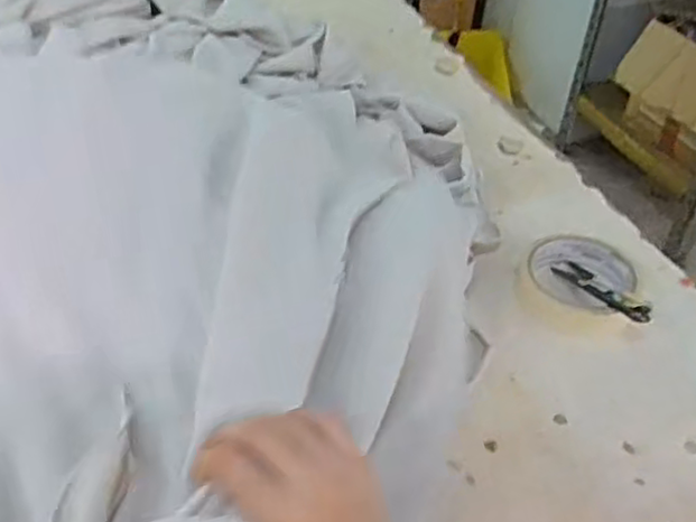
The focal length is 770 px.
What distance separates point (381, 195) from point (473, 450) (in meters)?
0.197

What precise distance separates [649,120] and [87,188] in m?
1.473

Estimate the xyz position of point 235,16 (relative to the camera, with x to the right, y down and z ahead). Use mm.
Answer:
(-110, -240, 754)

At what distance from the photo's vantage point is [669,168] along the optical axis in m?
1.707

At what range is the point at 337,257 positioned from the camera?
1.732 ft

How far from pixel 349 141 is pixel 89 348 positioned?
0.852 feet

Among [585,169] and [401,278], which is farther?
[585,169]

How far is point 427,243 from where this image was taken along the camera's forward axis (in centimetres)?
52.9

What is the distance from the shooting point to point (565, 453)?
493mm

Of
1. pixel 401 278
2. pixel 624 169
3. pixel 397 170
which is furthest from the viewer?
pixel 624 169

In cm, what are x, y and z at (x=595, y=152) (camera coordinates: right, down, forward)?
(62.3, -27.2, 195.1)

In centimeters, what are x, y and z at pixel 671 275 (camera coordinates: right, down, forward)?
(25.6, 1.1, 61.3)

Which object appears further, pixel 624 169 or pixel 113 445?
pixel 624 169

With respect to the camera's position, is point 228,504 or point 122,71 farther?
point 122,71

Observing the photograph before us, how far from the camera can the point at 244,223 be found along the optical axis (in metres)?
0.520

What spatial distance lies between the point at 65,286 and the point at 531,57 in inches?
71.93

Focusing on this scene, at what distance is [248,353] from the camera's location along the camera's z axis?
18.40 inches

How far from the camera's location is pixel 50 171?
55.5cm

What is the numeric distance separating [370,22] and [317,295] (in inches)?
19.69

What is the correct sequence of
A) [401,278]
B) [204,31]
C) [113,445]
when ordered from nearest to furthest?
[113,445] → [401,278] → [204,31]

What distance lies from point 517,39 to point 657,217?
0.647 m

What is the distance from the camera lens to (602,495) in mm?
472

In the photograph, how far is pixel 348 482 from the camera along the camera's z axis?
0.379 m
